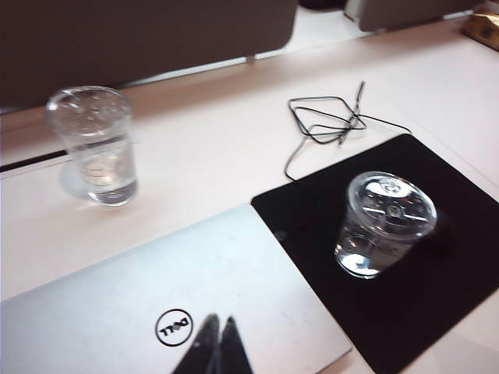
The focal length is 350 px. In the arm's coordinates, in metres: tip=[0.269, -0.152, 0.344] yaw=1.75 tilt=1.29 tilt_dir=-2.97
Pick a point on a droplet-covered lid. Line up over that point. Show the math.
Droplet-covered lid: pixel (388, 206)
Where the gripper would land: below the image
Gap right in the image ≈ 0.164 m
Gap up in the image ≈ 0.227 m
Image right, in the arm's axes = (cos(yaw), sin(yaw)) = (cos(1.75), sin(1.75)) = (-0.178, 0.984)
Image up, in the arm's axes = (-sin(yaw), cos(yaw)) = (-0.984, -0.178)
Move = gap right · image right + gap up · image up = 0.164 · (-0.178, 0.984) + 0.227 · (-0.984, -0.178) = (-0.253, 0.121) m
Target = tip + move = (0.269, -0.152) + (-0.253, 0.121) = (0.016, -0.031) m
Length of the move = √((-0.253)² + 0.121²) = 0.280 m
Already lined up (within 0.02 m)? 0.280 ≥ 0.02, so no
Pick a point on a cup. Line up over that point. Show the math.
Cup: pixel (89, 116)
Where the gripper would land: below the image
Gap right in the image ≈ -0.180 m
Gap up in the image ≈ 0.304 m
Image right, in the arm's axes = (cos(yaw), sin(yaw)) = (cos(1.75), sin(1.75)) = (-0.178, 0.984)
Image up, in the arm's axes = (-sin(yaw), cos(yaw)) = (-0.984, -0.178)
Move = gap right · image right + gap up · image up = -0.180 · (-0.178, 0.984) + 0.304 · (-0.984, -0.178) = (-0.267, -0.231) m
Target = tip + move = (0.269, -0.152) + (-0.267, -0.231) = (0.002, -0.383) m
Length of the move = √((-0.267)² + (-0.231)²) = 0.353 m
Already lined up (within 0.02 m)? 0.353 ≥ 0.02, so no
